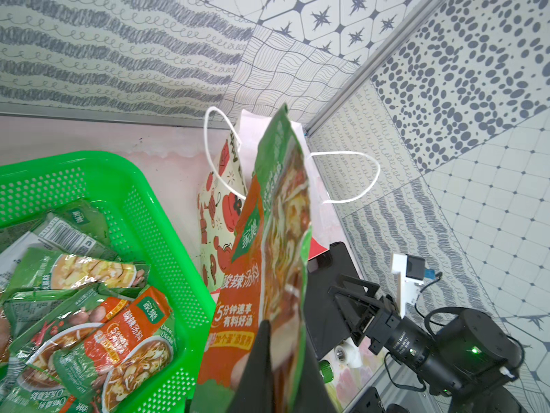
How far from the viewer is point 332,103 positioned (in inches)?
30.88

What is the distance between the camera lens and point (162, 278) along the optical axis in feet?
1.36

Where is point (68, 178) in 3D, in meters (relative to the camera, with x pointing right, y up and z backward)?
(-0.313, 0.040, -0.357)

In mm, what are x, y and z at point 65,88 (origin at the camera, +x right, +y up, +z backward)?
(-388, 204, -432)

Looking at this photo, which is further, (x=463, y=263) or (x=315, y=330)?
(x=463, y=263)

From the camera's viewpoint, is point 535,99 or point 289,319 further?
point 535,99

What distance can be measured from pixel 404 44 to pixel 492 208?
0.45 m

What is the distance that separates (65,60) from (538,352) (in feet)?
3.47

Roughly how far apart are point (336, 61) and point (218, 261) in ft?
1.90

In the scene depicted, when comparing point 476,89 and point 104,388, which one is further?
point 476,89

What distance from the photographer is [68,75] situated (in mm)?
414

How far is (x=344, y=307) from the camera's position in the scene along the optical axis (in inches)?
13.99

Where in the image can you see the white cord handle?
(205,135)

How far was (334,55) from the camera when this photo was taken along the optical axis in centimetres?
60.2

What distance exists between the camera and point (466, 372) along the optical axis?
300 mm

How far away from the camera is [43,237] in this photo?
31.9 centimetres

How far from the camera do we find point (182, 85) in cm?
51.6

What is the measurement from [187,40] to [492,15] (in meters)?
0.63
